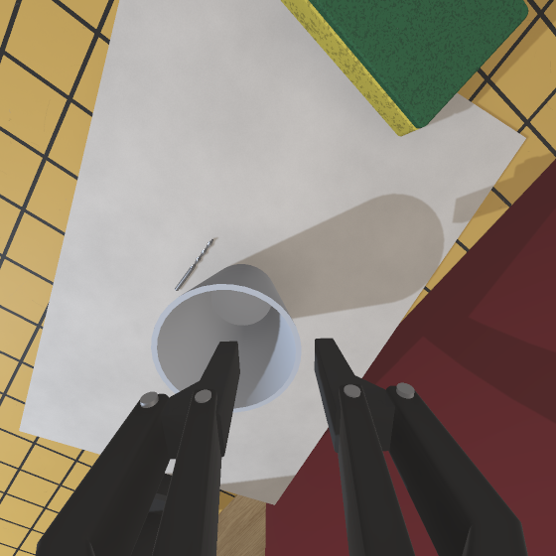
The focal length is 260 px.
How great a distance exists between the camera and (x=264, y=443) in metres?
0.27

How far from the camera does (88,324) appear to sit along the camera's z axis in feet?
0.71

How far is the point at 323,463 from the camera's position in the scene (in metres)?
0.67

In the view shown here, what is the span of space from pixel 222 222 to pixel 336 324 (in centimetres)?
12.6

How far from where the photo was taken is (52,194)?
0.19 meters

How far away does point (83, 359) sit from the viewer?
0.749ft

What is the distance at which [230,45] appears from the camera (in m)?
0.16

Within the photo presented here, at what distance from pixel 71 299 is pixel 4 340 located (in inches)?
3.05

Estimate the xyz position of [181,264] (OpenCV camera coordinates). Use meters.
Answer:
(-0.076, -0.010, 0.204)

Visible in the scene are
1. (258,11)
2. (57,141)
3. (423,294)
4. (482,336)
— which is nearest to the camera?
(258,11)

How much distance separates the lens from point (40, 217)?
0.632ft

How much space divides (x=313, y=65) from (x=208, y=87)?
69 millimetres

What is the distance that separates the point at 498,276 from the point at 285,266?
58.0cm

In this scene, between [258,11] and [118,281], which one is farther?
[118,281]

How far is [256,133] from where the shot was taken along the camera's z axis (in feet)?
0.58

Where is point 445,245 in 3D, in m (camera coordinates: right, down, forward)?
(0.132, -0.025, 0.206)

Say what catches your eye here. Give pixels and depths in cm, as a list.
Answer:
- cup [229, 321]: 21.6 cm
- sponge [409, 48]: 14.0 cm

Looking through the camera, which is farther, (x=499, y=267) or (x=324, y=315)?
(x=499, y=267)
